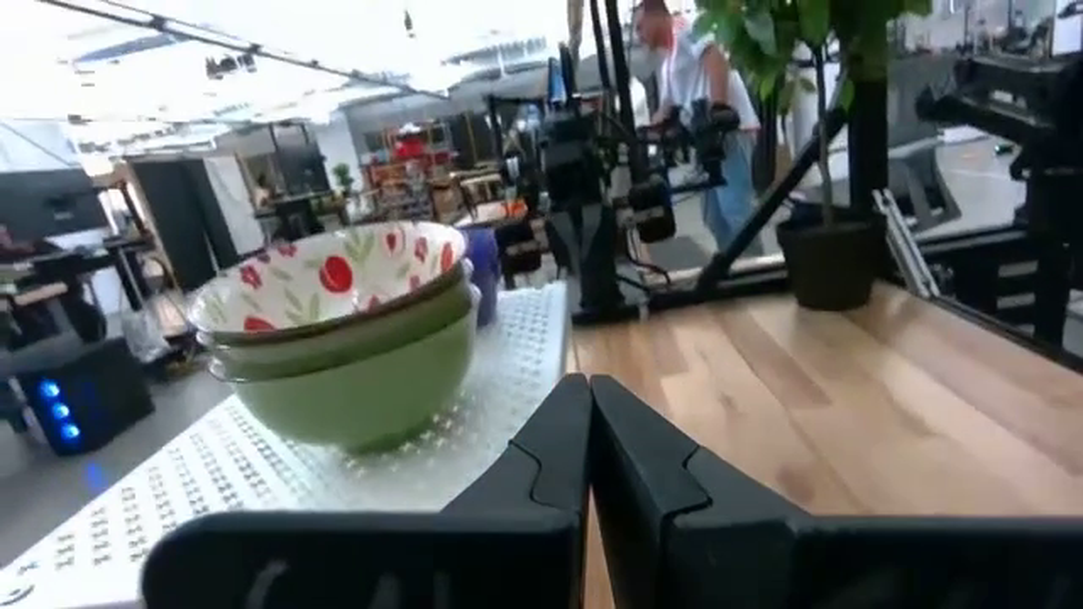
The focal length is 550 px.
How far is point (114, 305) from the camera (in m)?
3.754
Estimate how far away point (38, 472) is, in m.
2.692
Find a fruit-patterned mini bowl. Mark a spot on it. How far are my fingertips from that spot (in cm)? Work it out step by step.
Where the fingertips would meet: pixel (596, 405), depth ≈ 11.0 cm
Fruit-patterned mini bowl: pixel (329, 281), depth ≈ 29.0 cm
Forward = object depth − fingertip depth = 29.0 − 11.0 = 18.0 cm
Right of the fingertips ≈ -12.5 cm
Down from the fingertips ≈ -3.4 cm
Straight-line distance = √(forward² + right² + down²) = √(18.0² + (-12.5)² + (-3.4)²) = 22.2 cm
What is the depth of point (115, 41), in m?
4.332
